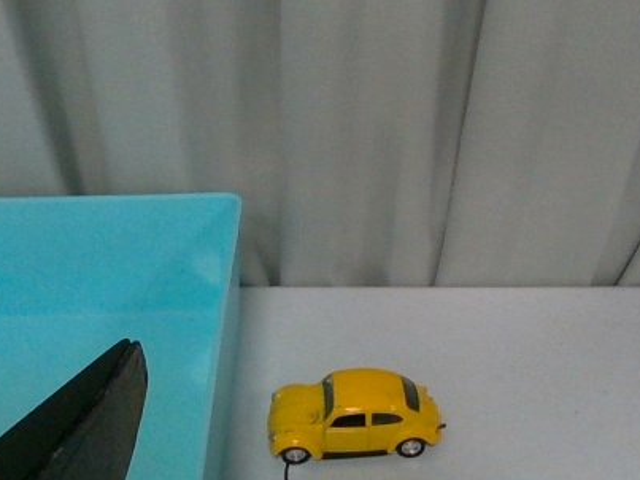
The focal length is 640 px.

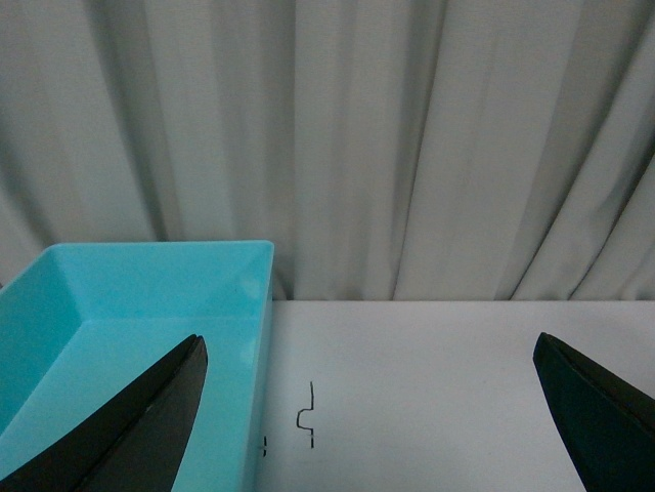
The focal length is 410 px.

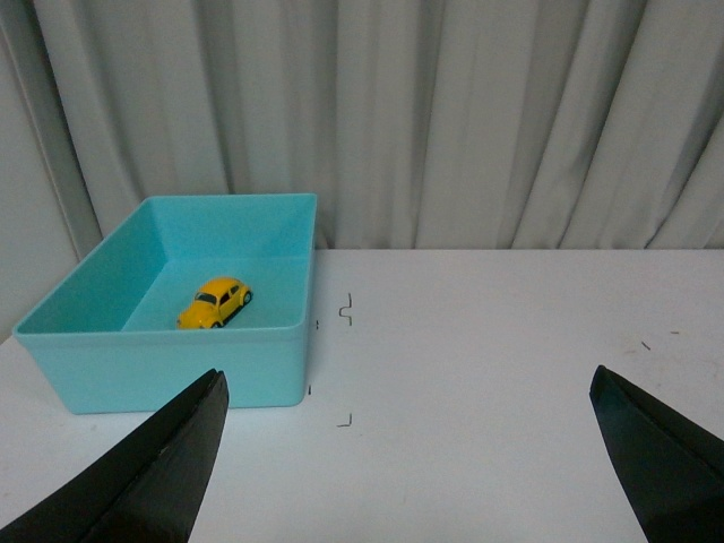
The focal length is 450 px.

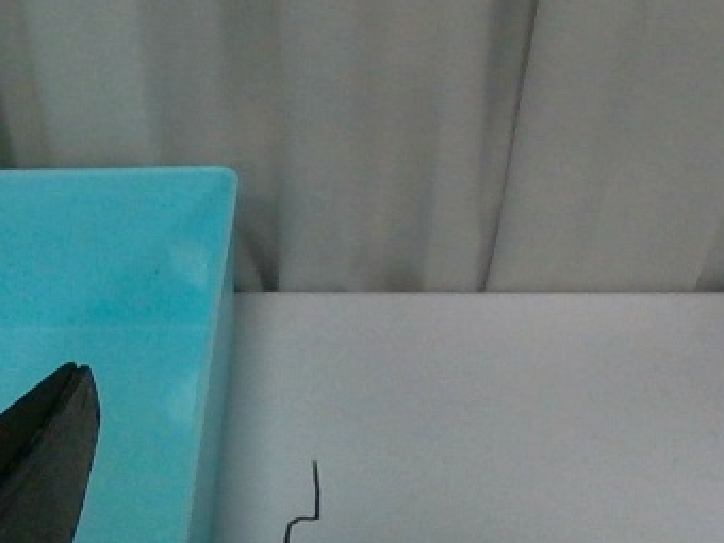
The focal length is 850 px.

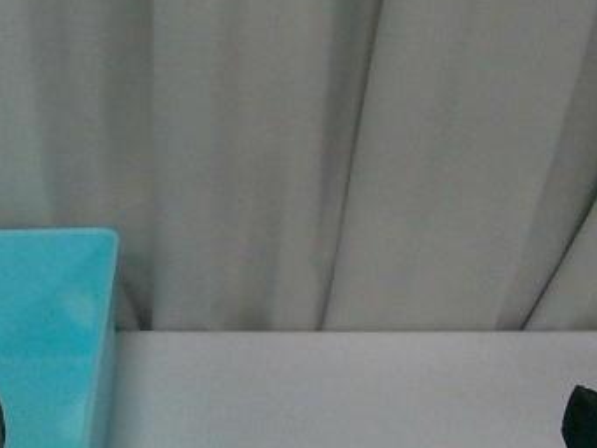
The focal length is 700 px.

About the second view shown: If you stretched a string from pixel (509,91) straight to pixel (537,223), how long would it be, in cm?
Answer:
17.0
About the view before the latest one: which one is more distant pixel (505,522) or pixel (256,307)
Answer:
pixel (256,307)
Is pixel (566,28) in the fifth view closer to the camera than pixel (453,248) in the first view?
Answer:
Yes.
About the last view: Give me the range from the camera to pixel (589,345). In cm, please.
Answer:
55.0
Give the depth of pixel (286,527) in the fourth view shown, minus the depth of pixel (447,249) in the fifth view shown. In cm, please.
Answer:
-10.0
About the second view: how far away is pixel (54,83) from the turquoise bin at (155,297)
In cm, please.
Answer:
23.3
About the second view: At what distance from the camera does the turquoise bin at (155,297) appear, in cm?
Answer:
46.6
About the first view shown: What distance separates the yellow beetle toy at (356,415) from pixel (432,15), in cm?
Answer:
25.0
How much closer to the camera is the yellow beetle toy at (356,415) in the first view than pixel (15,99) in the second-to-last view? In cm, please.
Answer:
7.3
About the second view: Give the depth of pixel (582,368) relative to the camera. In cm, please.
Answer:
8.5
